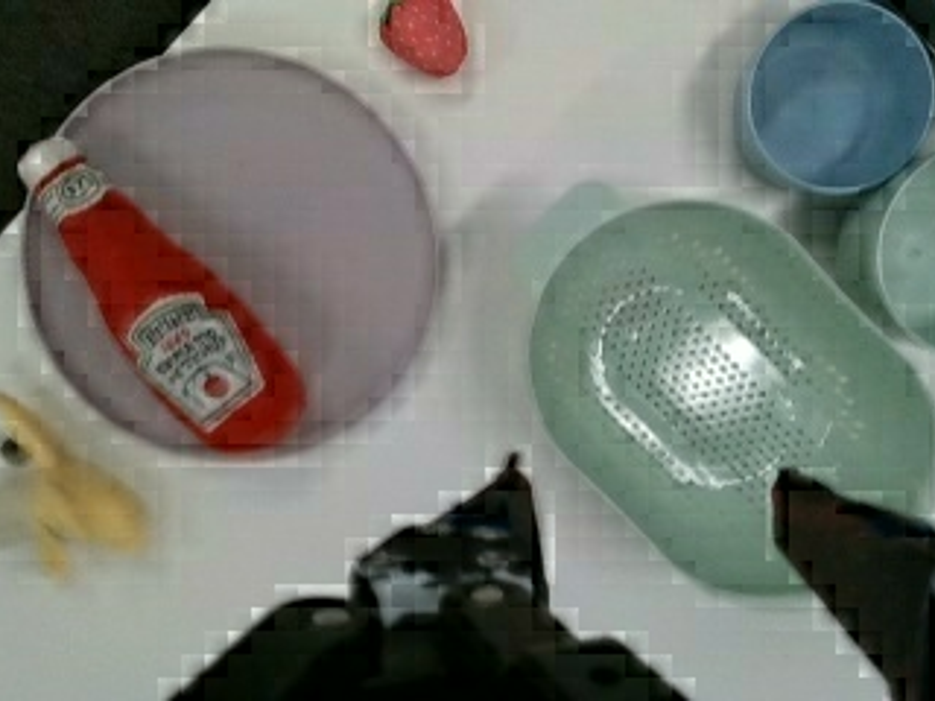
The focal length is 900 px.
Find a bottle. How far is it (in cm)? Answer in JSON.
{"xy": [208, 389], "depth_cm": 51.4}
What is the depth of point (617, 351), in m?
0.541
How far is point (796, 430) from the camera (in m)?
0.533
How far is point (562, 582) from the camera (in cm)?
56.9
